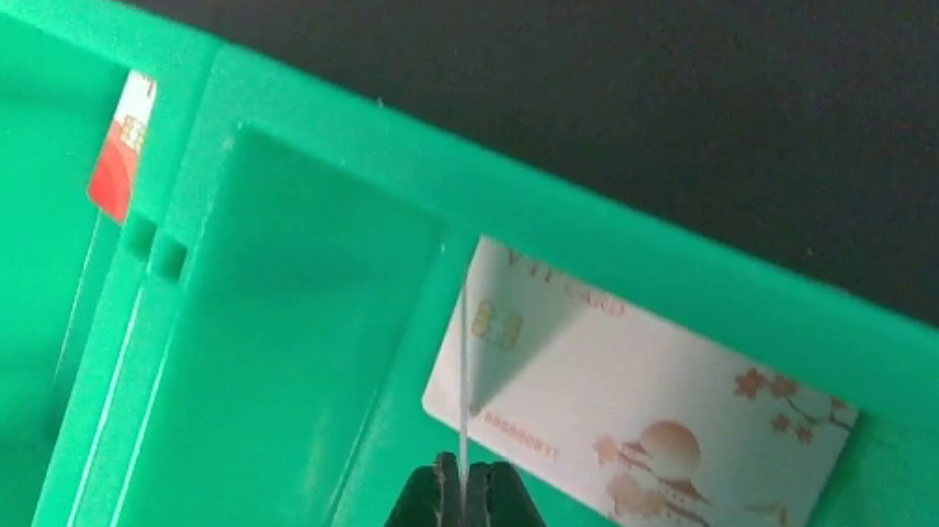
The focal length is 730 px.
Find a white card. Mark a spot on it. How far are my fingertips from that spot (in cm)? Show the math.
Where the fingertips would meet: pixel (462, 503), depth ≈ 9.6 cm
White card: pixel (703, 451), depth ≈ 15.1 cm
Ahead = object depth - fingertip depth = 15.1 - 9.6 = 5.5 cm
Right of the fingertips ≈ 5.1 cm
Down from the fingertips ≈ 0.9 cm
Distance = √(ahead² + right² + down²) = √(5.5² + 5.1² + 0.9²) = 7.6 cm
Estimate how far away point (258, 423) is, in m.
0.14
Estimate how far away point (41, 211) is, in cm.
21.9
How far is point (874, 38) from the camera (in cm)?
14.0
